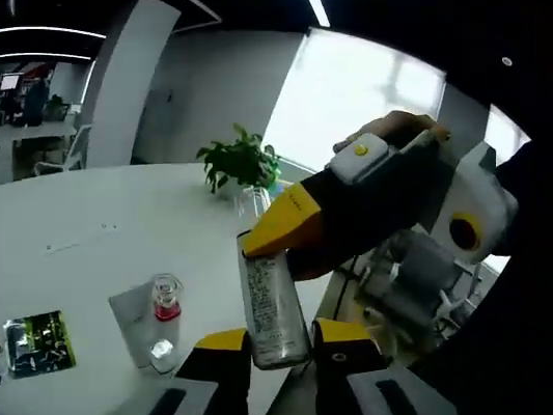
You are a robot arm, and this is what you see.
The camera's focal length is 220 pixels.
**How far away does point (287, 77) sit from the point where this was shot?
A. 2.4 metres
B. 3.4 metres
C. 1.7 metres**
A

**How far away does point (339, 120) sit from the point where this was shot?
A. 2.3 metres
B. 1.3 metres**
A

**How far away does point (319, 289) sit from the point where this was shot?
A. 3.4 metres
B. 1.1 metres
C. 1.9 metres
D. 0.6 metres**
D

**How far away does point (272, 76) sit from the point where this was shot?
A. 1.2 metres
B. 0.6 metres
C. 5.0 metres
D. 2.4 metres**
D

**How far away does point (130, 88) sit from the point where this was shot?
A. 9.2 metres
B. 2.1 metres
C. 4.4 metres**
B

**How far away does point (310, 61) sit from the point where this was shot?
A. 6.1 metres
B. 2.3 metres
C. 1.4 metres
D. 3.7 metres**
B

